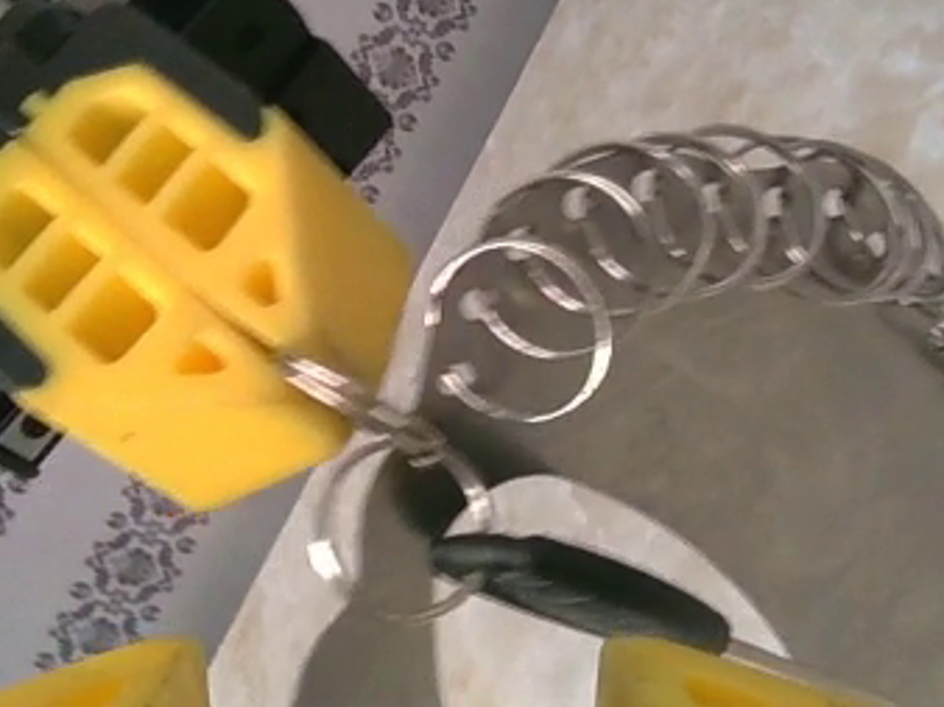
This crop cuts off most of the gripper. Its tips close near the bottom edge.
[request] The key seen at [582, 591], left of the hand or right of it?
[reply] Right.
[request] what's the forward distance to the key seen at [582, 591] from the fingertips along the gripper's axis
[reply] Around 28 millimetres.
